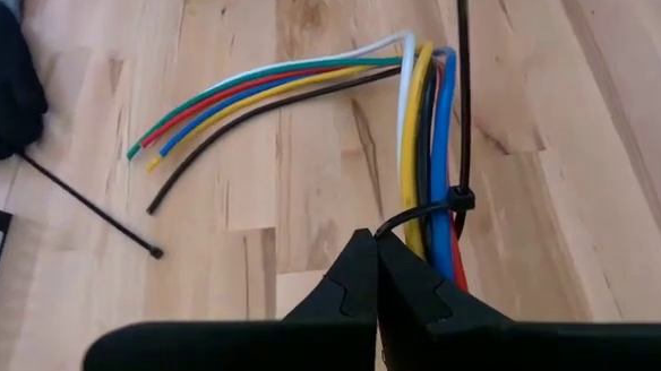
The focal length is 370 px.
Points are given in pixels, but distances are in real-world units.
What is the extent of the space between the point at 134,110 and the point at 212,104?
0.227 ft

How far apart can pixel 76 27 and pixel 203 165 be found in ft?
0.735

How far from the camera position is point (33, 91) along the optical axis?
0.315 m

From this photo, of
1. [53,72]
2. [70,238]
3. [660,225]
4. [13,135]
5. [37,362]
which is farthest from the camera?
[53,72]

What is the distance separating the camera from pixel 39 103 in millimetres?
311

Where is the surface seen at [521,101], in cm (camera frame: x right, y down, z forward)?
(12.8, -5.7, 24.2)

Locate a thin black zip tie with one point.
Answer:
(465, 105)

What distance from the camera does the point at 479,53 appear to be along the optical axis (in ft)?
0.861

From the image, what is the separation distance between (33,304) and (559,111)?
0.373 metres

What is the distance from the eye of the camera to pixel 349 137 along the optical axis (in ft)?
0.839

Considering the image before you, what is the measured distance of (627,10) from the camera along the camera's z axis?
0.828ft

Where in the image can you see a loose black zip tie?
(89, 203)

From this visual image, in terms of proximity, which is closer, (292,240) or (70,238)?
(292,240)

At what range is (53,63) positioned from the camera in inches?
13.57

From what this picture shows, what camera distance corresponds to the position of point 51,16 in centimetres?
37.4

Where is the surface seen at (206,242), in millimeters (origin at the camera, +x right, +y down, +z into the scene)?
(-82, 38, 245)

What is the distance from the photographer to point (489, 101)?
0.246 m

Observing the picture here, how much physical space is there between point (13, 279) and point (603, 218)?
1.268ft

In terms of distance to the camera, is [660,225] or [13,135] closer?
[660,225]
